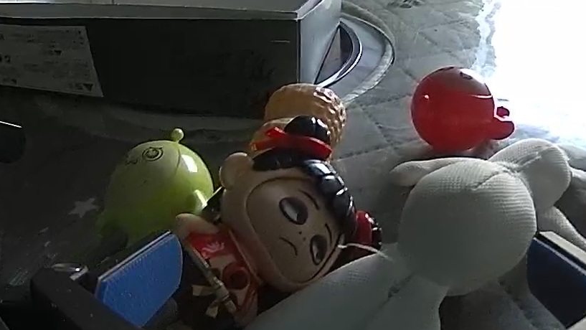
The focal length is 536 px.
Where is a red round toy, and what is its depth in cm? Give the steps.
Pixel: (458, 108)
Endpoints: (424, 143), (489, 87)
Apparent size = √((489 − 424)² + (143 − 87)²) = 86 px
True size ≈ 4.7 cm
Distance = focal length × true size ÷ apparent size = 536 × 4.7 ÷ 86 = 29.3 cm
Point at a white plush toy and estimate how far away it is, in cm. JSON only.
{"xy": [462, 221], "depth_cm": 18.7}
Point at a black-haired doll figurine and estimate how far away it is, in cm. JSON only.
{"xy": [281, 226], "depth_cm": 18.7}
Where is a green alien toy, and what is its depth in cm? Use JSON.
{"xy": [157, 176], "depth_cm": 21.0}
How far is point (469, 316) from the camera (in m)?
0.205
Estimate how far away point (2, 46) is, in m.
0.337
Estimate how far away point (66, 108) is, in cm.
34.7
